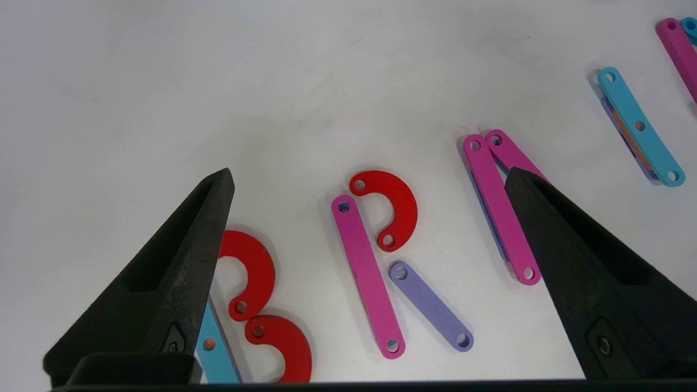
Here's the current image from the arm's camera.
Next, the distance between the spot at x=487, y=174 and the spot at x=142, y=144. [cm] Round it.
I get 29 cm.

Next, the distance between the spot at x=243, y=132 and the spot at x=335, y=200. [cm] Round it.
I get 10 cm.

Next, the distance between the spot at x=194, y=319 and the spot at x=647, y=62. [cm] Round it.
I get 43 cm.

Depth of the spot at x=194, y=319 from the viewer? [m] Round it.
It's roughly 0.09 m from the lens.

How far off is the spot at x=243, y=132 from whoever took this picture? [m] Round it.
Depth: 0.29 m.

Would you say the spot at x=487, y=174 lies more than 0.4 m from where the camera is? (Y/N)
N

